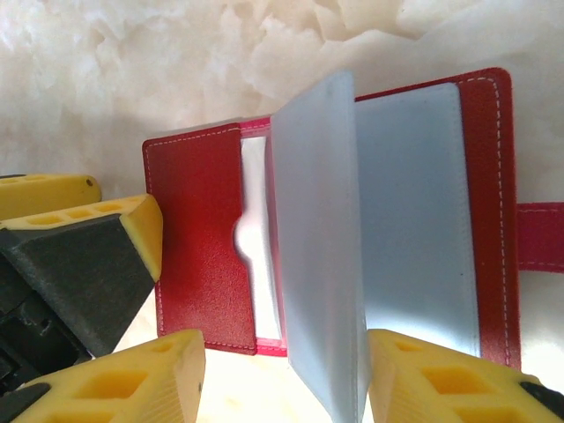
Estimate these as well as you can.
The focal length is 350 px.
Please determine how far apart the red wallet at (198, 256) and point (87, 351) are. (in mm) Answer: 59
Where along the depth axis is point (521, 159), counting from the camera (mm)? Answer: 110
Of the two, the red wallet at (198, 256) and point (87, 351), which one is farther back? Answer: red wallet at (198, 256)
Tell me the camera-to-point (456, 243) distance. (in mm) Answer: 116
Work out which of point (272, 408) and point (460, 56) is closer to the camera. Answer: point (460, 56)
